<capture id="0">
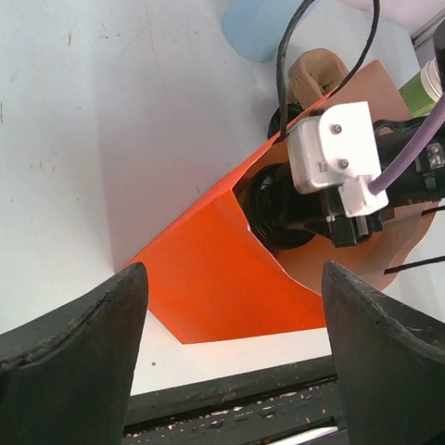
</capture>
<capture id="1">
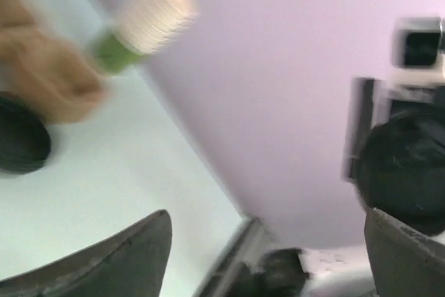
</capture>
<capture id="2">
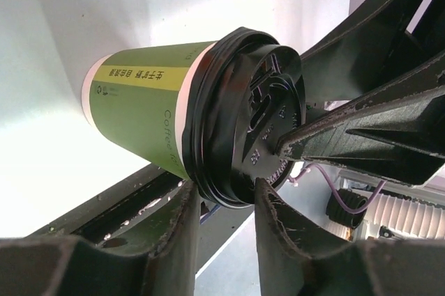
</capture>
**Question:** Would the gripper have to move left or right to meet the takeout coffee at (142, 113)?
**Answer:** Left.

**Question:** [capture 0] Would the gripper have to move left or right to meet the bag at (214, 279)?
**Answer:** Left.

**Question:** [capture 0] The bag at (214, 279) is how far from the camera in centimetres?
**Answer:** 29.2 cm.

